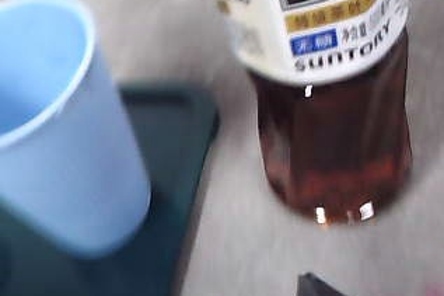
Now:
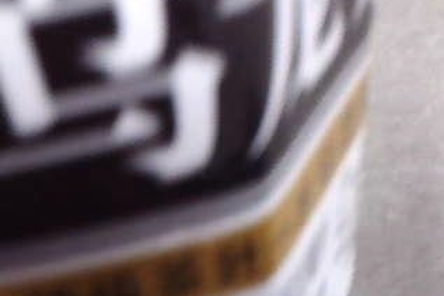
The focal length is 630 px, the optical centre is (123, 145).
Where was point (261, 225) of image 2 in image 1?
out of view
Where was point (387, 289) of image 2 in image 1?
out of view
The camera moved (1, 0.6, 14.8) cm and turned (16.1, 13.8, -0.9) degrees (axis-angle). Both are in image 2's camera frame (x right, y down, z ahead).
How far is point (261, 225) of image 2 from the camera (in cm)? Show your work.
Same point in image 1: out of view, so can't triangulate
Depth: about 5.4 cm
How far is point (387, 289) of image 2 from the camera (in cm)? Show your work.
Same point in image 1: out of view, so can't triangulate
Depth: about 20.2 cm
